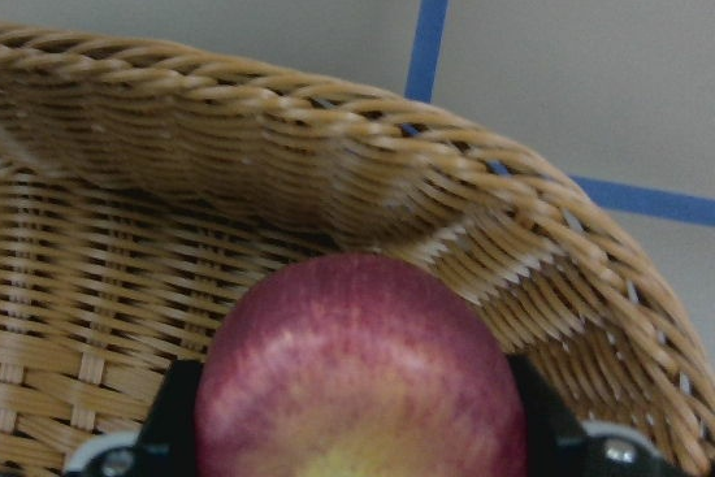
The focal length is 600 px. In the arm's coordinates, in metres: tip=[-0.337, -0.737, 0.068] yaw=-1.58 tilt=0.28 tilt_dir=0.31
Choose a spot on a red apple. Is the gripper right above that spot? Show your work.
Red apple: pixel (349, 367)
Spot straight below the gripper: (346, 382)
Error right in the image ≈ 0.003 m
Error up in the image ≈ 0.011 m
Image right, in the arm's axes = (cos(yaw), sin(yaw)) = (cos(-1.58), sin(-1.58)) = (-0.009, -1.000)
Image up, in the arm's axes = (-sin(yaw), cos(yaw)) = (1.000, -0.009)
Move = error right × image right + error up × image up = 0.003 × (-0.009, -1.000) + 0.011 × (1.000, -0.009) = (0.011, -0.003) m
Target = tip + move = (-0.337, -0.737) + (0.011, -0.003) = (-0.326, -0.740) m
Length of the move = √(0.011² + (-0.003)²) = 0.011 m
Lined up (within 0.02 m)? 0.011 < 0.02, so yes
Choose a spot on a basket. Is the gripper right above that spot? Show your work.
Basket: pixel (92, 190)
Spot straight below the gripper: (346, 382)
Error right in the image ≈ -0.092 m
Error up in the image ≈ 0.059 m
Image right, in the arm's axes = (cos(yaw), sin(yaw)) = (cos(-1.58), sin(-1.58)) = (-0.009, -1.000)
Image up, in the arm's axes = (-sin(yaw), cos(yaw)) = (1.000, -0.009)
Move = error right × image right + error up × image up = -0.092 × (-0.009, -1.000) + 0.059 × (1.000, -0.009) = (0.060, 0.091) m
Target = tip + move = (-0.337, -0.737) + (0.060, 0.091) = (-0.277, -0.646) m
Length of the move = √(0.060² + 0.091²) = 0.109 m
Lined up (within 0.02 m)? 0.109 ≥ 0.02, so no
